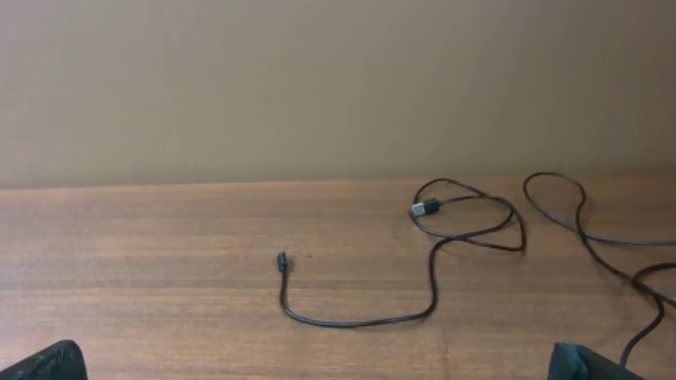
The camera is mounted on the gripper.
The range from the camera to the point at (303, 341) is 36.9 cm.
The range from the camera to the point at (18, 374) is 7.4 cm.
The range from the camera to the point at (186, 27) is 57.6 cm.
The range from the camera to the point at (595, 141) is 62.7 cm.
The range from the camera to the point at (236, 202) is 58.8 cm.
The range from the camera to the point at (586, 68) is 58.9 cm.
